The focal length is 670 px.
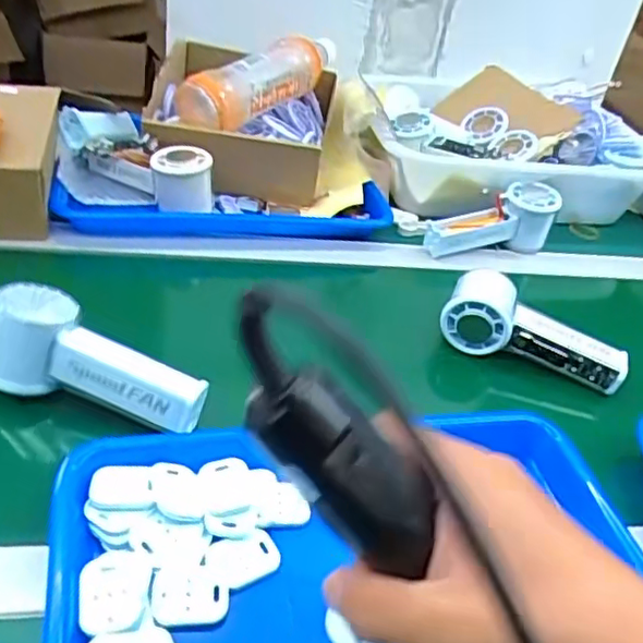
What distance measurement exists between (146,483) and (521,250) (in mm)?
496

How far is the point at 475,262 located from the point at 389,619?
0.512 meters

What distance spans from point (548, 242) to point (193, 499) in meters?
0.519

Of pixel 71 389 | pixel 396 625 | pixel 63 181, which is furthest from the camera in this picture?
pixel 63 181

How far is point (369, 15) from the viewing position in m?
0.860

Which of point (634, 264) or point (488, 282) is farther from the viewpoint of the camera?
point (634, 264)

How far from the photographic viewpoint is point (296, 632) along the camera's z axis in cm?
34.9

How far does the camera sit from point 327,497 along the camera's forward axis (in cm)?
23.0

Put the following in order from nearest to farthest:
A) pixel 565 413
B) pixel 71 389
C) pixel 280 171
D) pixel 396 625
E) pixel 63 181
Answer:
pixel 396 625, pixel 71 389, pixel 565 413, pixel 63 181, pixel 280 171

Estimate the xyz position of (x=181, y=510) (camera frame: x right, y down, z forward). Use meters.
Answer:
(-0.079, 0.107, 0.378)

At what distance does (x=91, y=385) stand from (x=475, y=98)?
65.7 cm

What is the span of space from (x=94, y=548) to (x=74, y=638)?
0.180ft

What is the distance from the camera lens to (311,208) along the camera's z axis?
71.6 cm

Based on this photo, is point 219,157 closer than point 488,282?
No

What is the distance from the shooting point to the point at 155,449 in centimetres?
40.0

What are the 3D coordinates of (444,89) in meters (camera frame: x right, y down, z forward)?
(0.161, -0.304, 0.879)

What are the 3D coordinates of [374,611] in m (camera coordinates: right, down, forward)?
(0.019, 0.102, 0.235)

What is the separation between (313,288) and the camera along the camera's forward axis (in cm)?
70.0

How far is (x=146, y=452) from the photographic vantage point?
398 millimetres

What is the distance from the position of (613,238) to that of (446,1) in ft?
1.165

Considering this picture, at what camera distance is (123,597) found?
1.086 feet

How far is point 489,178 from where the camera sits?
27.37 inches

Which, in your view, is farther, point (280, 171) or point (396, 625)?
point (280, 171)
